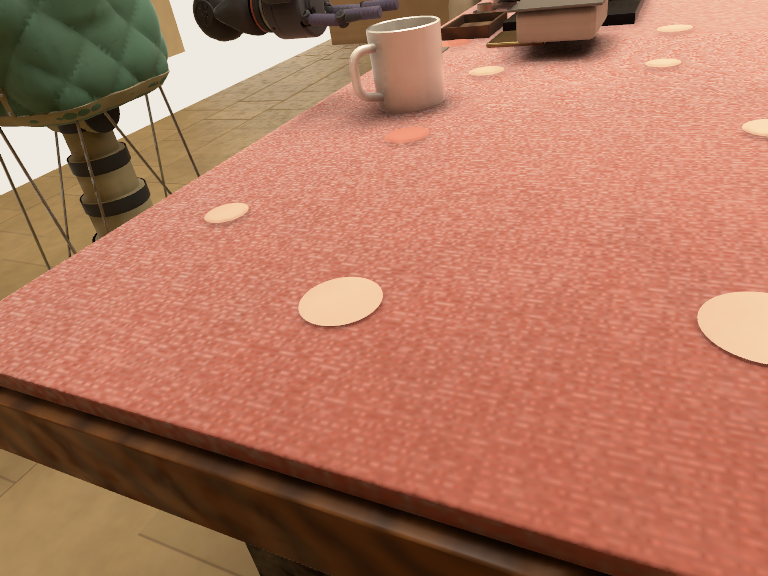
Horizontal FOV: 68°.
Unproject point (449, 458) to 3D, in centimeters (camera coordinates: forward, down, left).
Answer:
(25.8, 7.7, -2.9)

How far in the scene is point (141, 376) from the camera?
13.38 inches

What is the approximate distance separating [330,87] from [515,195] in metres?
3.971

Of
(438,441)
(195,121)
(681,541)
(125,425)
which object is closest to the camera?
(681,541)

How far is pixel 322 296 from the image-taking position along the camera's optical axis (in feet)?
1.254

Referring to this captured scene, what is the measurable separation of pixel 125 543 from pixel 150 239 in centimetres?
92.3

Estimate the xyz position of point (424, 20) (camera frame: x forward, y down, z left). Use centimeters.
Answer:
(71.2, -33.3, -5.0)

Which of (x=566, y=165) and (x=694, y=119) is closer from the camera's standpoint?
(x=566, y=165)

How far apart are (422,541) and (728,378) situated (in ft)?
0.540

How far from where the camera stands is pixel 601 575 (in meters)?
0.222

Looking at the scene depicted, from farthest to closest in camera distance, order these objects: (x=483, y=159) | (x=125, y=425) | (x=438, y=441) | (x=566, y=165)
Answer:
(x=483, y=159), (x=566, y=165), (x=125, y=425), (x=438, y=441)

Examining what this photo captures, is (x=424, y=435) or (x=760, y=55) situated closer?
(x=424, y=435)

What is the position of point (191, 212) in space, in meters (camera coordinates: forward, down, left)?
(0.540, -0.071, 0.181)

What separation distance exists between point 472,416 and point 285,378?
0.353 feet

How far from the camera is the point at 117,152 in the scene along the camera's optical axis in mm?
1237

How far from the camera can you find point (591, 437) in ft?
0.841

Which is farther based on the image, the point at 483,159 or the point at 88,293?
the point at 483,159

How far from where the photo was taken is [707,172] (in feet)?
1.502

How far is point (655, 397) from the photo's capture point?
270mm

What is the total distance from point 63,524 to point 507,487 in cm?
129.8

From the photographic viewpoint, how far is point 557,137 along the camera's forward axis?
56.8 centimetres

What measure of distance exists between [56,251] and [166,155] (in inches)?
43.87

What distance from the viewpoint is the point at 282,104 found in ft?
12.949
